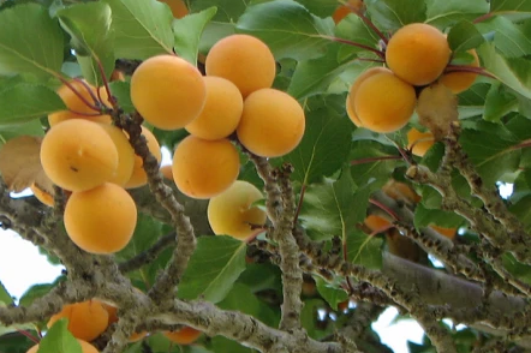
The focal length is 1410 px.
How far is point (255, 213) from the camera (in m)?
1.029
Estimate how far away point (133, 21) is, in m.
0.821
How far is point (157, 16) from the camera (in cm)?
81.9
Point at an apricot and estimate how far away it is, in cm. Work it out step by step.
Pixel: (78, 155)
Opposite edges: (40, 148), (117, 162)
Span in the image = sqrt((117 - 40)^2 + (162 - 148)^2) = 78 px
Physical span: about 4.2 cm
Distance from the camera = focal length * physical span / span in the image = 1410 * 4.2 / 78 = 75.9 cm
